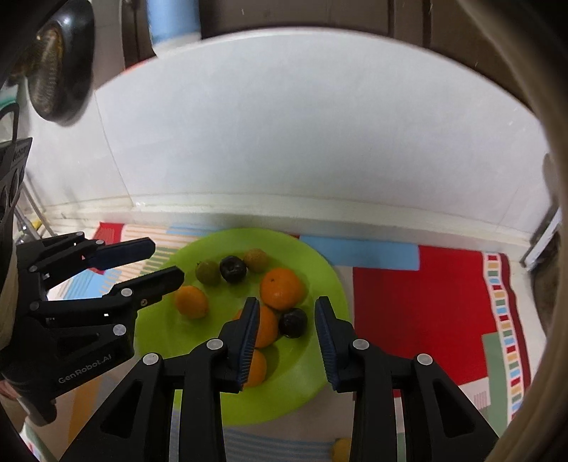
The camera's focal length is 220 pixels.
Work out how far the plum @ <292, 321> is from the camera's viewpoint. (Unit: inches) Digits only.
7.1
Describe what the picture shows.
Black gripper fingers reach towards a green plate of small orange, dark and olive-coloured round fruits on a colourful patterned cloth, with a curved white surface behind.
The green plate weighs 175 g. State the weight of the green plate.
175 g
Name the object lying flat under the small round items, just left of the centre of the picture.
It is a lime-green plate.
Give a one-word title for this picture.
Fruit
